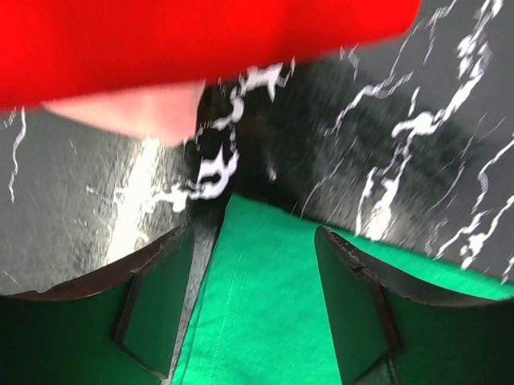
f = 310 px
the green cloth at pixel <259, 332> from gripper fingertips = 7.0 centimetres
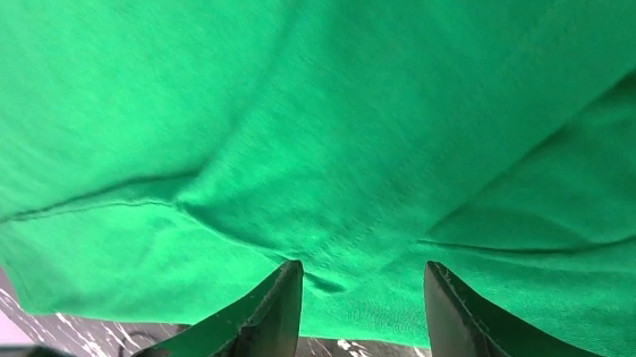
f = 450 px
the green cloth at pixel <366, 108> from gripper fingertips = 5.3 centimetres
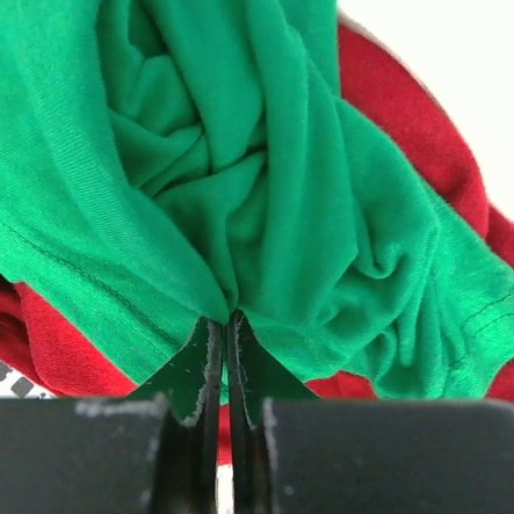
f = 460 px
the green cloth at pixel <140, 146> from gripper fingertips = 6.5 centimetres
